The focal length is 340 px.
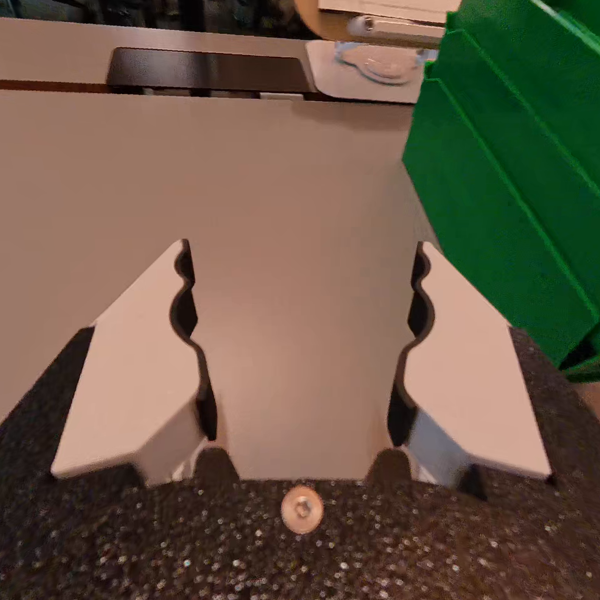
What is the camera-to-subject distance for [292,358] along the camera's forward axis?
10.02 inches

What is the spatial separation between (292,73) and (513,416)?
1.723ft

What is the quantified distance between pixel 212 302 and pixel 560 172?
245 mm

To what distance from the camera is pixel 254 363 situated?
0.249 metres

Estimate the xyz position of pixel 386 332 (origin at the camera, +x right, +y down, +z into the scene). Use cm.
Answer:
(7.0, 2.4, 27.5)

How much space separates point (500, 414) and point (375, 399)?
18.4cm

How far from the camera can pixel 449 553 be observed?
48mm

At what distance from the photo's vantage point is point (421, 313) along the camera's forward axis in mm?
101

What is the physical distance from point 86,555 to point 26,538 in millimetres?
13

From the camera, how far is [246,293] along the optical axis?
0.909 feet

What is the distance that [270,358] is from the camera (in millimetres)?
252

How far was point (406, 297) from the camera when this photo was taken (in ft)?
0.965

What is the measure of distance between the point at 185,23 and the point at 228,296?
69.1 centimetres

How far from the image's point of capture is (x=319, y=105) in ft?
1.410

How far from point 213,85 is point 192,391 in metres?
0.466

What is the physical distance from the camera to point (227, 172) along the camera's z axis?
345 millimetres

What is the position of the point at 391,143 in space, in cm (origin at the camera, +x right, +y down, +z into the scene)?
(11.3, -19.6, 40.7)

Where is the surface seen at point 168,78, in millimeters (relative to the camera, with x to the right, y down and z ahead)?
(-168, -284, 417)
